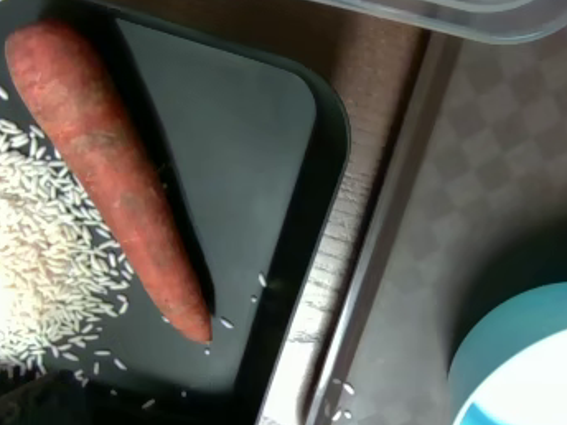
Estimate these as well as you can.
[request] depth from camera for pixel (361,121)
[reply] Roughly 197 mm.
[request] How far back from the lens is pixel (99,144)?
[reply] Roughly 180 mm.
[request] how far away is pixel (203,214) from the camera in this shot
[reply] Roughly 215 mm.
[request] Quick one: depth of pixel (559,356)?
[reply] Roughly 230 mm.
